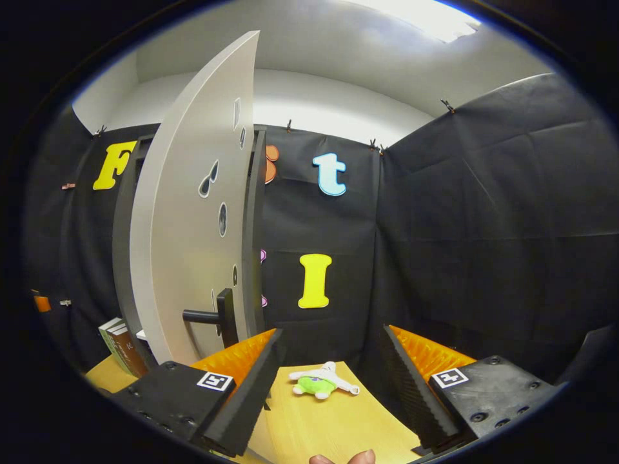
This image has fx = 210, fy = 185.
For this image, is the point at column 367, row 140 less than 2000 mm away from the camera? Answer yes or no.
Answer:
Yes.
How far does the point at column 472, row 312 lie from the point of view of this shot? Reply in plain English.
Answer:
The depth is 486 mm.
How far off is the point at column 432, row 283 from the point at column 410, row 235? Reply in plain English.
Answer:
Approximately 269 mm.
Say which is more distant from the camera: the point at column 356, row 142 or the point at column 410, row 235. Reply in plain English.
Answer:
That's the point at column 356, row 142.
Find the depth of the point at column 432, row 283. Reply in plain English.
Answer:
Estimated at 691 mm.
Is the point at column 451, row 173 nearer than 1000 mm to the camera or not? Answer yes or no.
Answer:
Yes.
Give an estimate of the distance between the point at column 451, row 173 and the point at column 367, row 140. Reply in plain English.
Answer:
Looks like 699 mm.
